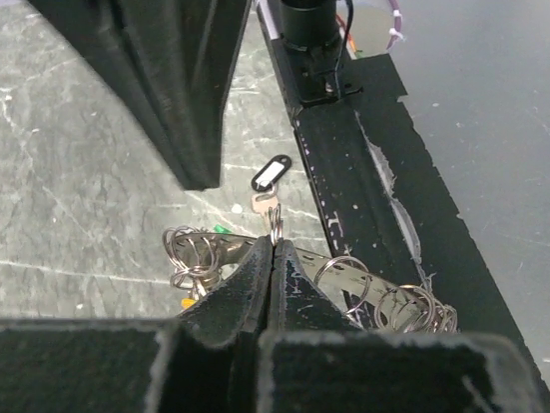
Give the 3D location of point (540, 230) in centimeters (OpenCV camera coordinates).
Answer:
(22.8, 2.1, 35.8)

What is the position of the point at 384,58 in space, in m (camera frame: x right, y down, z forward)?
(0.124, -0.166, 0.475)

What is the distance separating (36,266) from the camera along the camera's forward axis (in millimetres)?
408

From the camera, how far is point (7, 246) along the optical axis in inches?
16.64

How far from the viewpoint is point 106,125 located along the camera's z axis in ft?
1.585

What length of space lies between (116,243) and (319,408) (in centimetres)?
40.8

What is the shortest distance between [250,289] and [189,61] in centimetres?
7.0

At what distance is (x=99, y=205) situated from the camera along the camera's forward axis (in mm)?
432

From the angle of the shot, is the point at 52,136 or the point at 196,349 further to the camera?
the point at 52,136

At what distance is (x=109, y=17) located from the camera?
116 millimetres

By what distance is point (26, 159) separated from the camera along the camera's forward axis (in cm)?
47.4

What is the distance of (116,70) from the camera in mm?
125

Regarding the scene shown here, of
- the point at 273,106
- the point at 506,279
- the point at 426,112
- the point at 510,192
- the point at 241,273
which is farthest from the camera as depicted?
the point at 273,106

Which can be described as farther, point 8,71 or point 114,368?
point 8,71

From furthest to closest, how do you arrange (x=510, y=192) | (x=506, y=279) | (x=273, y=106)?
(x=273, y=106) > (x=510, y=192) > (x=506, y=279)

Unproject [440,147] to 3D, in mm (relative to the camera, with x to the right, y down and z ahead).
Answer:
(161, -57, 410)

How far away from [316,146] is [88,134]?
0.828 ft

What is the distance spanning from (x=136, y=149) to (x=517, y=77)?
41.2 centimetres

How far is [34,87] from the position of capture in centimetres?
52.8

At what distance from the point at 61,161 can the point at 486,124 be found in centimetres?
44.2

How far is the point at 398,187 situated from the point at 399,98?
11.0 cm

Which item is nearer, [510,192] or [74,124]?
[510,192]

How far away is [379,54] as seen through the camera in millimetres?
478
